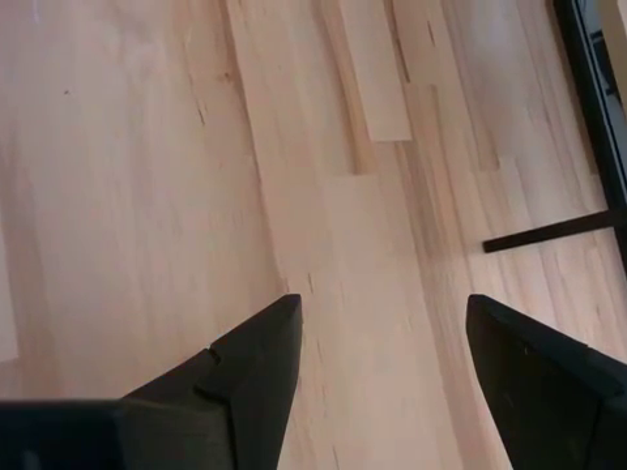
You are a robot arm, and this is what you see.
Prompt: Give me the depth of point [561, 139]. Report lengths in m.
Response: 0.426m.

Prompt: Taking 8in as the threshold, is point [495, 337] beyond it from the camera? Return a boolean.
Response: False

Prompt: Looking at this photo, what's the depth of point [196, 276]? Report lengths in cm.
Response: 26.0cm.

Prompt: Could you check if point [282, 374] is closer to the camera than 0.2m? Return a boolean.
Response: True

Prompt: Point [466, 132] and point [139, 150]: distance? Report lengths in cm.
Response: 26.9cm.

